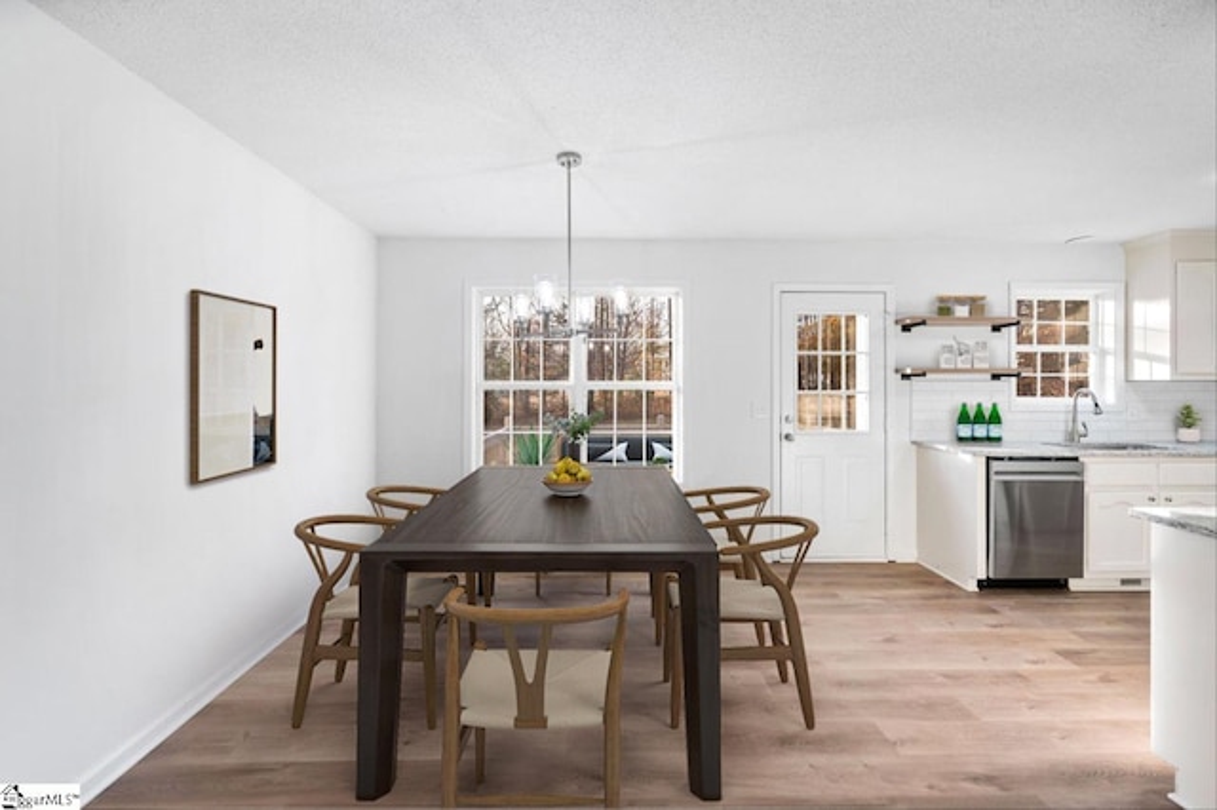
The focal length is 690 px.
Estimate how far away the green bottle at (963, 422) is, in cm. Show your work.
Edge pixels: (964, 402), (963, 441)
Physical size ≈ 29.0 cm
Size in pixels = √((964 − 963)² + (441 − 402)²) = 39 px
Distance = focal length × physical size ÷ size in pixels = 690 × 29.0 ÷ 39 = 513.1 cm
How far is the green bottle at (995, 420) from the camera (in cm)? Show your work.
Edge pixels: (995, 402), (994, 442)
Physical size ≈ 29.3 cm
Size in pixels = √((995 − 994)² + (442 − 402)²) = 40 px
Distance = focal length × physical size ÷ size in pixels = 690 × 29.3 ÷ 40 = 505.4 cm
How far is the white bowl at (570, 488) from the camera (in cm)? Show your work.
Edge pixels: (543, 484), (591, 484)
Physical size ≈ 22.7 cm
Size in pixels = 591 − 543 = 48 px
Distance = focal length × physical size ÷ size in pixels = 690 × 22.7 ÷ 48 = 326.3 cm
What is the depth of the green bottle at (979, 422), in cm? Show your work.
Edge pixels: (979, 403), (979, 441)
Physical size ≈ 28.6 cm
Size in pixels = 441 − 403 = 38 px
Distance = focal length × physical size ÷ size in pixels = 690 × 28.6 ÷ 38 = 519.3 cm
